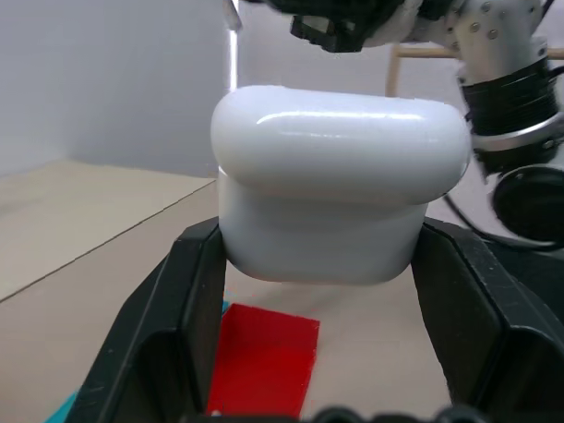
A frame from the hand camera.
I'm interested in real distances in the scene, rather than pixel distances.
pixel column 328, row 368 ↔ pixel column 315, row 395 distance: 2.9 centimetres
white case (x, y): column 342, row 185
